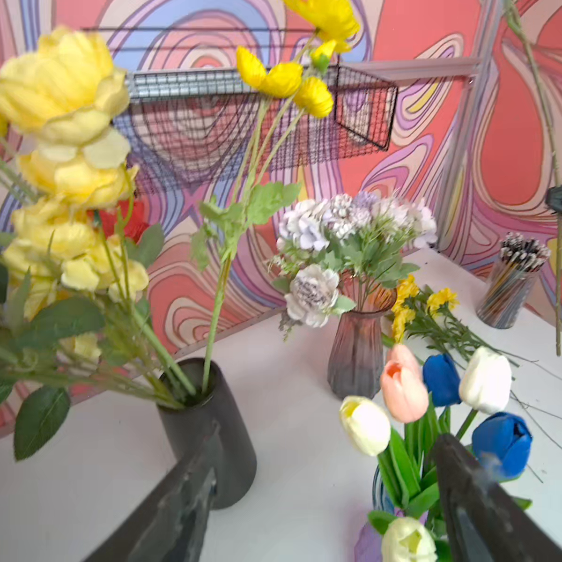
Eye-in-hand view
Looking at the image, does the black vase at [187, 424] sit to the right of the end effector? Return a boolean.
False
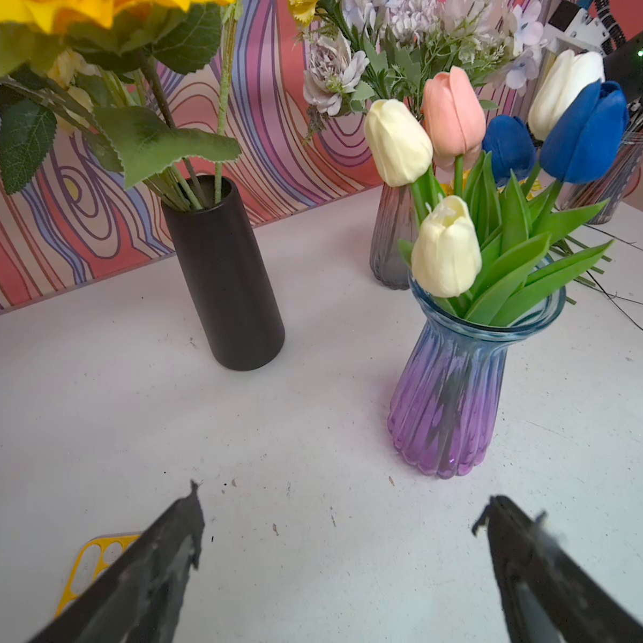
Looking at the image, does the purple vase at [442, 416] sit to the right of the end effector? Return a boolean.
True
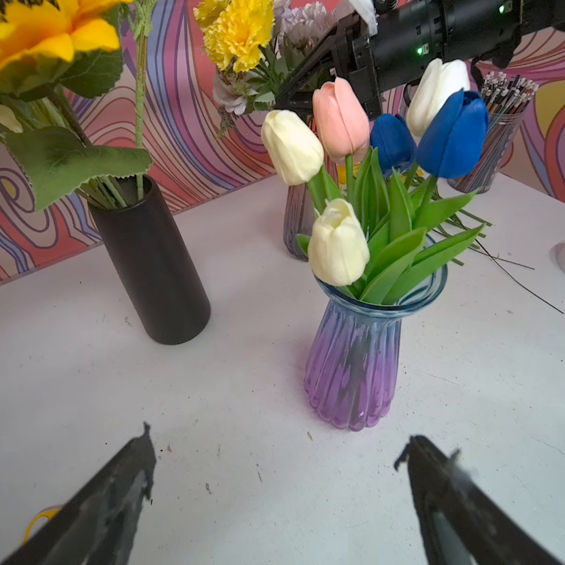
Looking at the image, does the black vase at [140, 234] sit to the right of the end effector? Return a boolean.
False
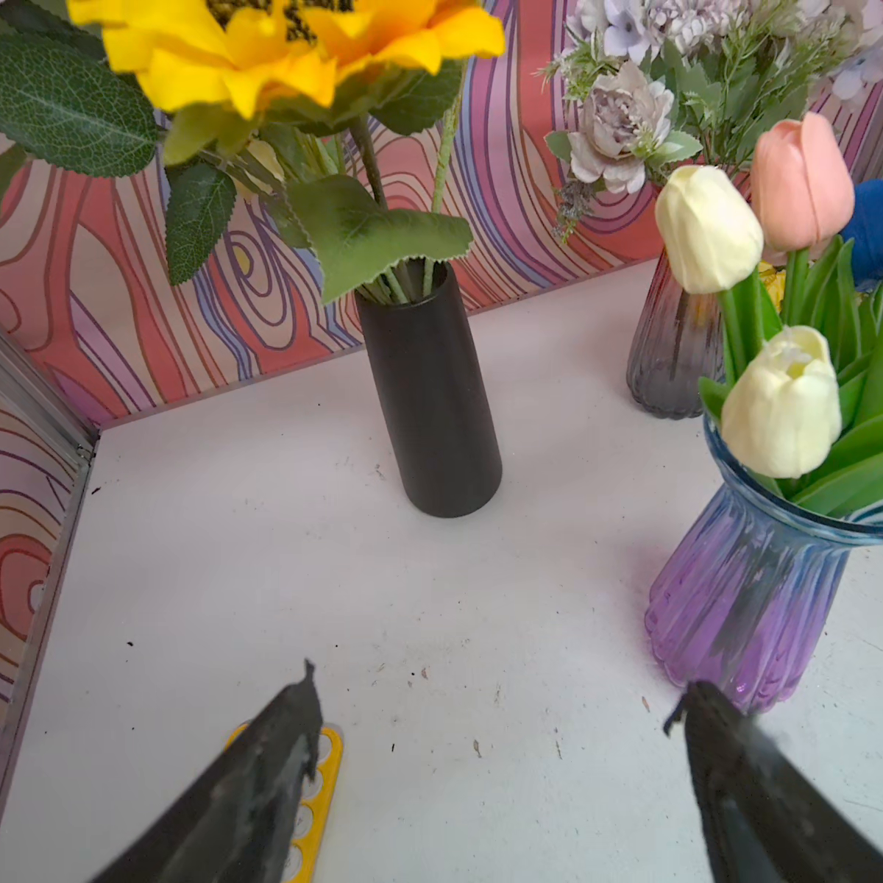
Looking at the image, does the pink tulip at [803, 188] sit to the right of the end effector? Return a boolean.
True
